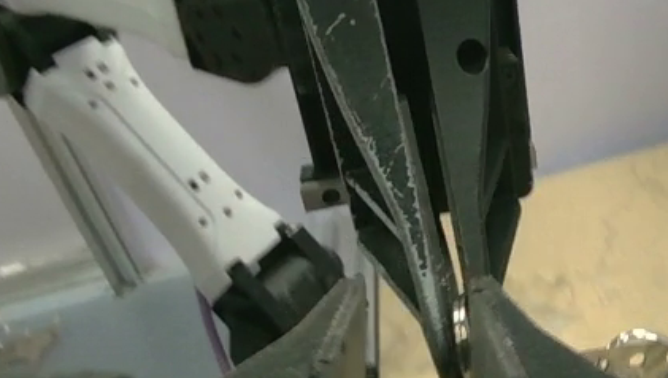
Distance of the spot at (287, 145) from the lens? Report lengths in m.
It's 0.790 metres away.
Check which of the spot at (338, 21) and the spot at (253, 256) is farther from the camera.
The more distant is the spot at (253, 256).
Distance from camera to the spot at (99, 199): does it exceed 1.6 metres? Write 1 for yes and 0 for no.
0
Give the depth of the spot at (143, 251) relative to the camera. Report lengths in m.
0.848 metres from the camera.
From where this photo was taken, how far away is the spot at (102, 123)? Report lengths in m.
Its depth is about 0.482 metres.
